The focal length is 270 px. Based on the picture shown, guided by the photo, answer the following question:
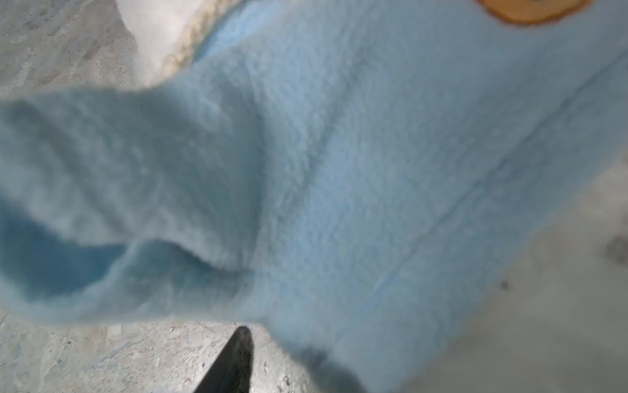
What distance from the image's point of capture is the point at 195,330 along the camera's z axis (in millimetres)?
145

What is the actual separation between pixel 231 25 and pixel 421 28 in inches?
1.96

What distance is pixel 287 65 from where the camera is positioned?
0.06 metres

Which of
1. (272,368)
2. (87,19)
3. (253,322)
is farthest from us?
(87,19)

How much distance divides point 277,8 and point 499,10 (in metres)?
0.06

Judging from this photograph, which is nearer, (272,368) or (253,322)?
(253,322)

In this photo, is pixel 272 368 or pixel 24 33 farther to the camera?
pixel 24 33

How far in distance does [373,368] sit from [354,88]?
0.07 meters

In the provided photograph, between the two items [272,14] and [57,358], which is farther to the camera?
[57,358]

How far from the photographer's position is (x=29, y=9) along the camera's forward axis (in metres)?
0.23

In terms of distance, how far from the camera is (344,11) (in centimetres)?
6.6

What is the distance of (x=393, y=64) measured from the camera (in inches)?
2.61

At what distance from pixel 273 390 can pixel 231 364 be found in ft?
0.24

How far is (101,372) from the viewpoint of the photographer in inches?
5.98

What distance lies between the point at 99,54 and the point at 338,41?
0.23m

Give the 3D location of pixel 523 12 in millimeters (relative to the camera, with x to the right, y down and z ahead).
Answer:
(54, -45, 70)

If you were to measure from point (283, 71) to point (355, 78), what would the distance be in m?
0.02

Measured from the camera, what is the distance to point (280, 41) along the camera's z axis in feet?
0.21

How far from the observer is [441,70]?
6.8cm

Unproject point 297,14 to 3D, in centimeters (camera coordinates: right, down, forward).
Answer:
(-0.4, -4.3, 6.6)

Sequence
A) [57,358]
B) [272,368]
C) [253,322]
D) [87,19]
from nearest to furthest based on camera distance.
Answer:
[253,322]
[272,368]
[57,358]
[87,19]

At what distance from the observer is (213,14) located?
0.07 m

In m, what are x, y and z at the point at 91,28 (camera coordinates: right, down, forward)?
(-0.180, -0.127, 0.211)
